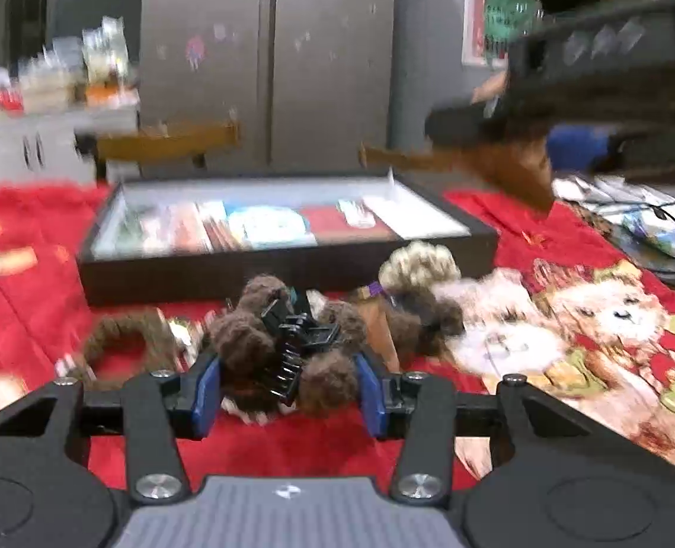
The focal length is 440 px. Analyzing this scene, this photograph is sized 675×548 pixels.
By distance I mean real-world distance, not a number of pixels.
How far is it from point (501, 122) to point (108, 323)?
22.9cm

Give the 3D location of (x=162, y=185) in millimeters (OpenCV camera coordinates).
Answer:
(-189, -95, 450)

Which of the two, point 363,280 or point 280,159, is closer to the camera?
point 363,280

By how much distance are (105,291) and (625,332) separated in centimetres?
37.9

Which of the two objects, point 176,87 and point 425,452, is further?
point 176,87

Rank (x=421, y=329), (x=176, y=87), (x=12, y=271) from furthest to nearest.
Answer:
(x=176, y=87) > (x=12, y=271) > (x=421, y=329)

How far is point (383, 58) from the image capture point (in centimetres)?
154.3

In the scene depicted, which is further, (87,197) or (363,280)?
(87,197)

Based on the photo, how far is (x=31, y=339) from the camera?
0.230 metres

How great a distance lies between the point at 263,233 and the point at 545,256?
27.7cm

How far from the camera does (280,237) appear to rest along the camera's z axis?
399mm

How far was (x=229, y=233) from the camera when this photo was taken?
0.396 meters

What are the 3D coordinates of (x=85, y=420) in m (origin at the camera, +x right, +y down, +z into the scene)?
(-0.057, 0.035, 0.086)

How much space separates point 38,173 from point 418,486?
1931 mm

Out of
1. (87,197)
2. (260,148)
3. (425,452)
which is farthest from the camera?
(260,148)

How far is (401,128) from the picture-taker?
5.562 feet

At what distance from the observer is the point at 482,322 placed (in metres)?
0.300

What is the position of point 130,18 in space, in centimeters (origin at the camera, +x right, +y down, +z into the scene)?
(-95.4, -121.1, 168.1)

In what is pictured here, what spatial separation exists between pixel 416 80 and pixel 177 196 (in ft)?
4.479

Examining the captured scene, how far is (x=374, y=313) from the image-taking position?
0.224 meters

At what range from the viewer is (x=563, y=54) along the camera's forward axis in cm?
9.0

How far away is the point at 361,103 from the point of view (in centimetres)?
158.5

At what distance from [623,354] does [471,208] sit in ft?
0.969
